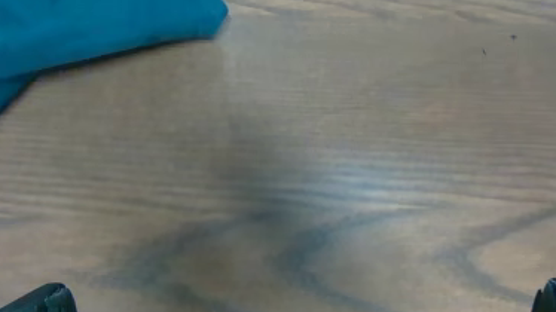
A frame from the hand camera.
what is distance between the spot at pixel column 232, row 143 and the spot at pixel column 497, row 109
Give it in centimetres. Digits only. 21.5
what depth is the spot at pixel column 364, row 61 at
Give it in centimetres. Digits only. 39.7
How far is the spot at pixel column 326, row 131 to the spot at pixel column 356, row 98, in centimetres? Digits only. 4.0
